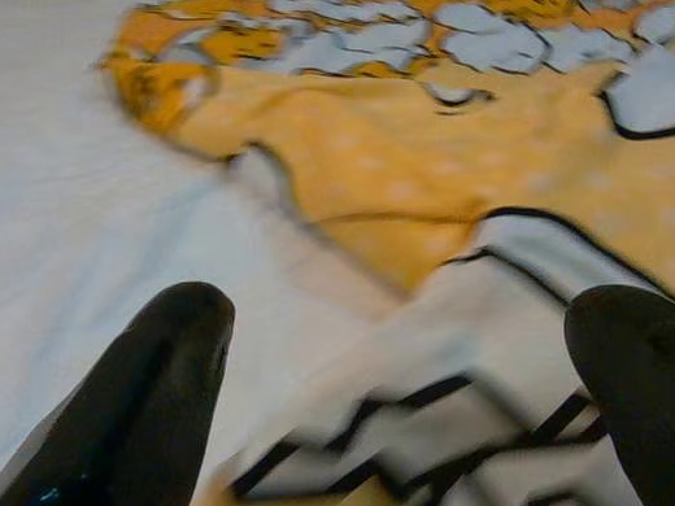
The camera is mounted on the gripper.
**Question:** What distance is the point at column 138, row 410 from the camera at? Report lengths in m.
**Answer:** That's 0.064 meters.

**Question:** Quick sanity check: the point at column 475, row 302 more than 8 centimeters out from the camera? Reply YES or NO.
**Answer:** YES

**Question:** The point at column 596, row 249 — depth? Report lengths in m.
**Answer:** Roughly 0.191 meters from the viewpoint.

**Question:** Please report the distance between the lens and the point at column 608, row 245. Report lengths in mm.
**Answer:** Estimated at 193 millimeters.

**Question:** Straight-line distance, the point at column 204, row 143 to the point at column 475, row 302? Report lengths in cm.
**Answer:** Best guess: 26.6 centimeters.

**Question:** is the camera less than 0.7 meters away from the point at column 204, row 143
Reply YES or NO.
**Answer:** YES

